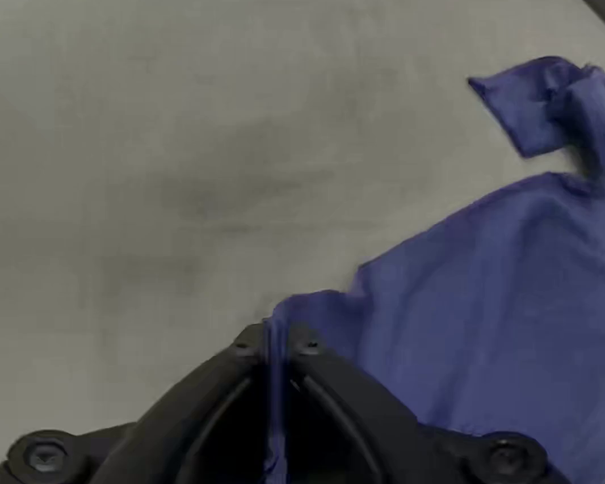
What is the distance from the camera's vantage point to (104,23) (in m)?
0.207

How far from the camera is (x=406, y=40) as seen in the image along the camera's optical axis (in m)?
0.251

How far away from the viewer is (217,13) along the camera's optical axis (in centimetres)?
22.7

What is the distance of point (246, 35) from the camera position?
0.723ft

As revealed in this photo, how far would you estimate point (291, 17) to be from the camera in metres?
0.237

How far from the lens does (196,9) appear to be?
0.226 m

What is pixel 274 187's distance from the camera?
19.7 centimetres

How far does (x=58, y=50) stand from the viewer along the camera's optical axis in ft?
0.624

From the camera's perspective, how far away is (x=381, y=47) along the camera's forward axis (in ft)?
0.788

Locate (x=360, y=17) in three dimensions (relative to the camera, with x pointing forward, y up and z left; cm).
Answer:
(25.2, 20.8, -6.0)
